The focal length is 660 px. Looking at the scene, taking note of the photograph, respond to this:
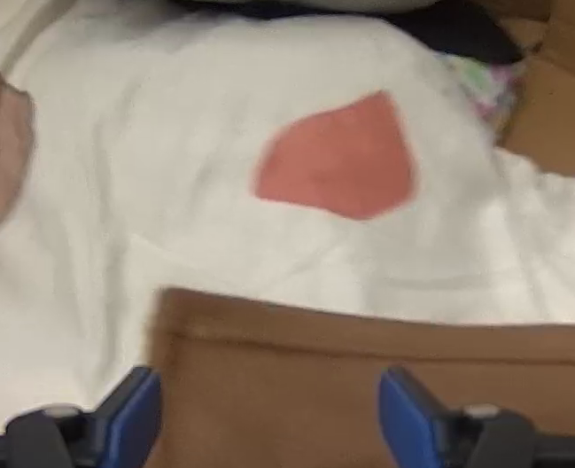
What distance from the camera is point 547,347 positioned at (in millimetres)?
232

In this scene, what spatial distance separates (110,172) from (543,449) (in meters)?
0.201

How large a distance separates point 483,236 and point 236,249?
0.356 ft

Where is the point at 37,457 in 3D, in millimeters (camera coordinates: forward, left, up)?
(85, 35, -32)

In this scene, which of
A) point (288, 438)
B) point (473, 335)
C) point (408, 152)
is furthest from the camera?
point (408, 152)

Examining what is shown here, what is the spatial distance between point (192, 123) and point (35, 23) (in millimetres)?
105

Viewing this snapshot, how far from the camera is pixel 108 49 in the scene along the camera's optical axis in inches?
11.04

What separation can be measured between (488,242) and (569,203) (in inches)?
2.68

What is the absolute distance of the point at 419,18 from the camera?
0.338 metres

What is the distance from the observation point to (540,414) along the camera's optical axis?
214 millimetres

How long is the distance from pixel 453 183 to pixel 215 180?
0.339ft

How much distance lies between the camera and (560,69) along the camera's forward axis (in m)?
0.457

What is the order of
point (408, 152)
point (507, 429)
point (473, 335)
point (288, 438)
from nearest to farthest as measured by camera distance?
point (507, 429) < point (288, 438) < point (473, 335) < point (408, 152)

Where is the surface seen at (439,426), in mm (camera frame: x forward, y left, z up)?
(105, -26, -32)

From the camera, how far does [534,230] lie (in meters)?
0.291

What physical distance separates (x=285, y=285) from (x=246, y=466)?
7.1cm

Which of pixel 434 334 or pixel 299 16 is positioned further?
pixel 299 16

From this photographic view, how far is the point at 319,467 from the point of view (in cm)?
19.7

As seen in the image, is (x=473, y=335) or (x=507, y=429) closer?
(x=507, y=429)

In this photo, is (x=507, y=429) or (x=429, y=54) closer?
(x=507, y=429)

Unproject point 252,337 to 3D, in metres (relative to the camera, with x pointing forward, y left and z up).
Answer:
(0.217, 0.012, -0.034)

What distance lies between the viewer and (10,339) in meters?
0.229

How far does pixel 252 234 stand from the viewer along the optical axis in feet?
0.810
